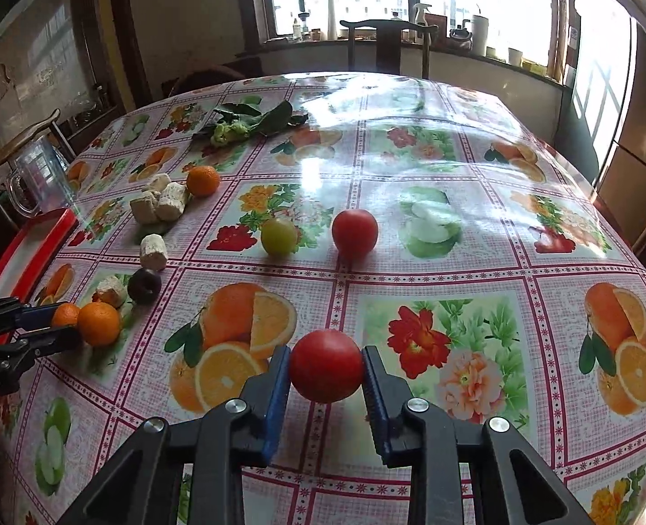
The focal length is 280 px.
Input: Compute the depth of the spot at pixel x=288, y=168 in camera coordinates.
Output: 28.0 centimeters
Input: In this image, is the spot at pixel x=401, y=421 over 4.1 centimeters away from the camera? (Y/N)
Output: Y
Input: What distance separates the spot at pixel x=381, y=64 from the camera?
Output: 108.5 centimeters
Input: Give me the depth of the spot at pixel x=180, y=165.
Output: 32.9 centimeters
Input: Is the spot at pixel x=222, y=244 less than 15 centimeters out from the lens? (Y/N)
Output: N
